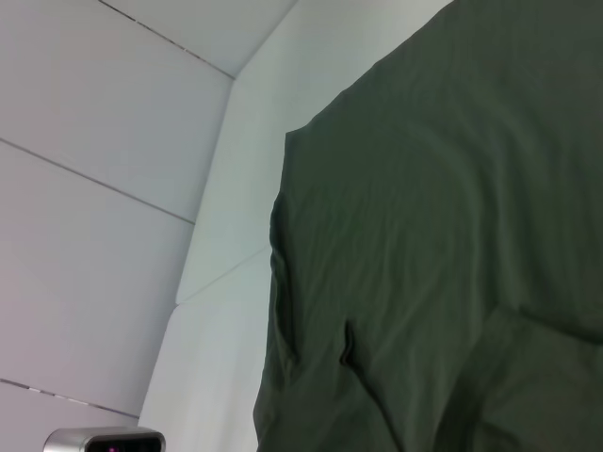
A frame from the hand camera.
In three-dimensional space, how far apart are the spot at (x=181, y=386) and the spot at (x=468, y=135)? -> Roughly 61.2 cm.
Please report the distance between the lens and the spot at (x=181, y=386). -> Roughly 89.5 cm.
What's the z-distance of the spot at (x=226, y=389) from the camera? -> Roughly 74.4 cm.
